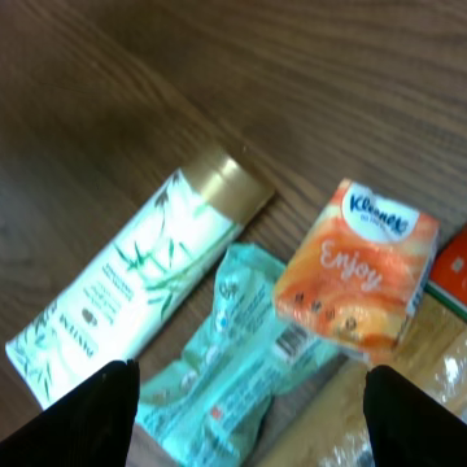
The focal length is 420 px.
In reality, the small orange packet seen at column 350, row 284 is 6 cm wide.
distance from the small orange packet seen at column 350, row 284 to the black-and-white barcode seen at column 293, row 343 is roughly 4 cm
The camera sees the small orange packet seen at column 350, row 284 at a depth of 19 cm.
